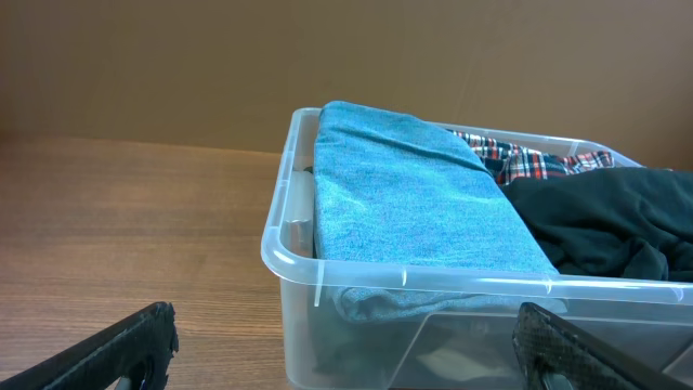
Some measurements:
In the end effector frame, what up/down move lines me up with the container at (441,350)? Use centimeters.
11.0cm down.
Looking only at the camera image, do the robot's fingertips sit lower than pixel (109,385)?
No.
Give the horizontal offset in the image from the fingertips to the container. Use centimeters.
5.9cm right.
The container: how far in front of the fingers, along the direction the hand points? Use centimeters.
8.3cm.
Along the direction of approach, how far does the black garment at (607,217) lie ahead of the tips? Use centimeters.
16.3cm.
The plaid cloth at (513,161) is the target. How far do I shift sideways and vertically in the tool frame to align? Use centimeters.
18.1cm right / 6.2cm down.
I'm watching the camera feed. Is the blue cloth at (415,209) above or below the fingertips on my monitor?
Above.
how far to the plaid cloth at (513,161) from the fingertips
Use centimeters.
34.7cm.
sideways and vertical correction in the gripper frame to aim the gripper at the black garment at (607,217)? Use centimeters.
20.1cm right / 6.0cm down.
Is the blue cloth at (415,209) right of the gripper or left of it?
Right.
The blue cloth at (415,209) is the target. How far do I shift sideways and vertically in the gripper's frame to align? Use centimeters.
5.5cm right / 6.2cm down.
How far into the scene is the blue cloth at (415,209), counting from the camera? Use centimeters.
28.2cm.
